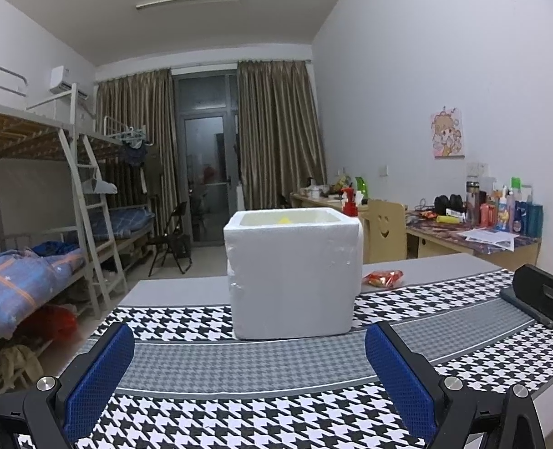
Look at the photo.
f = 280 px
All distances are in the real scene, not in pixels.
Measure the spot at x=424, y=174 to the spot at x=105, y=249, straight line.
2.58 meters
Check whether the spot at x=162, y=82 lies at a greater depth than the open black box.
No open black box in view, so I can't say.
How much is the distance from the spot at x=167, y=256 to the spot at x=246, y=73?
Approximately 2.82 meters.
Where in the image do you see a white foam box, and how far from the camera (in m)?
x=292, y=273, 0.35 meters
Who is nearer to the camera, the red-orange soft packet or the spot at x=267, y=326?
Should be the spot at x=267, y=326.
